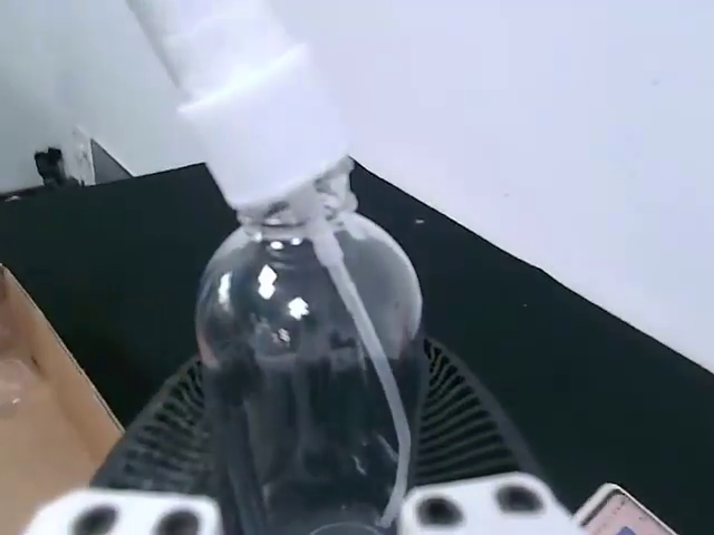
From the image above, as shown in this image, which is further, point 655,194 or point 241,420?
point 655,194

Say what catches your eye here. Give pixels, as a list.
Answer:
- clear bottle [307, 346]

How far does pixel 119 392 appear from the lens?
0.263 metres

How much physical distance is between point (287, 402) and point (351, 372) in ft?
0.043

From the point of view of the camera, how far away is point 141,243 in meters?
0.365

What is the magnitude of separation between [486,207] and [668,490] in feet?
0.862

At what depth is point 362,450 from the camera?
0.328 feet

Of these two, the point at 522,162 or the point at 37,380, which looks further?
the point at 522,162

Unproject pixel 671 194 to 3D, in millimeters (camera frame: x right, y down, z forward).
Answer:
(216, -52, 360)

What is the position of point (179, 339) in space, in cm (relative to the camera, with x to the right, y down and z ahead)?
(-11.2, 4.3, 30.0)

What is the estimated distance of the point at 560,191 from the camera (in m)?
0.409

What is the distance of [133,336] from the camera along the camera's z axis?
296mm

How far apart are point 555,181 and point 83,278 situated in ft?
1.162

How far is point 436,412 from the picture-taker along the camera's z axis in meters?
0.100

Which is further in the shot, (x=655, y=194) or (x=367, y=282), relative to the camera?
(x=655, y=194)

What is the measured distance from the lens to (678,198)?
1.173 ft

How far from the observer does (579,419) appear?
306 millimetres

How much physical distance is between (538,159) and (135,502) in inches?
15.70
